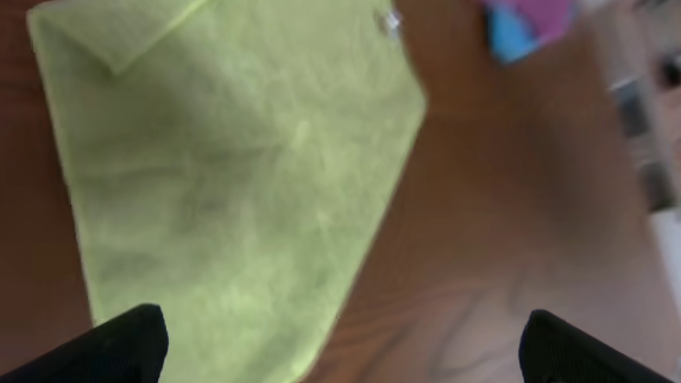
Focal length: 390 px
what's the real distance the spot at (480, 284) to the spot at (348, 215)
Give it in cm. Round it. 16
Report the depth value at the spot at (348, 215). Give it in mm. 295
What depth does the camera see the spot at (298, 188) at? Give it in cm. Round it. 27
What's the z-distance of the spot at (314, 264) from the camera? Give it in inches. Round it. 11
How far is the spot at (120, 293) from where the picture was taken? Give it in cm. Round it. 20
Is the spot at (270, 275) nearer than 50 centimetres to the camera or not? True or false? True
